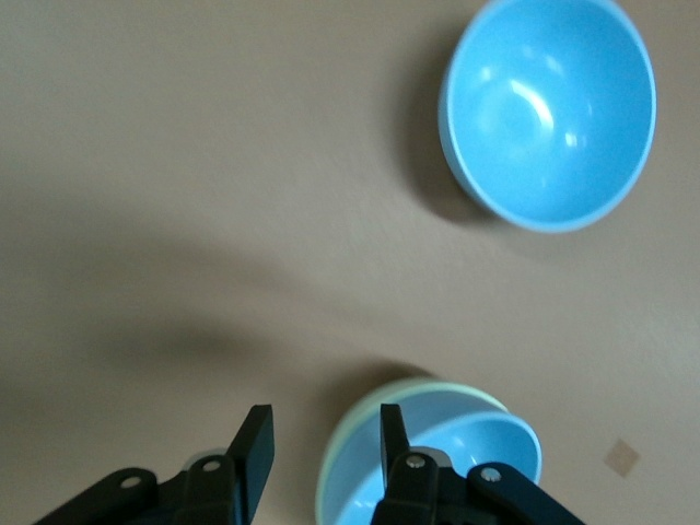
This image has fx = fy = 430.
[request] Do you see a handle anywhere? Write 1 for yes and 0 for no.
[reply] 0
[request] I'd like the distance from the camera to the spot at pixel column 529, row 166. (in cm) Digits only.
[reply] 28.0
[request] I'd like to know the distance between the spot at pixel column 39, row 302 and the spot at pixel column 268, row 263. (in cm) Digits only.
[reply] 13.0
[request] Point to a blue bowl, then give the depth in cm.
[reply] column 481, row 454, 27.8 cm
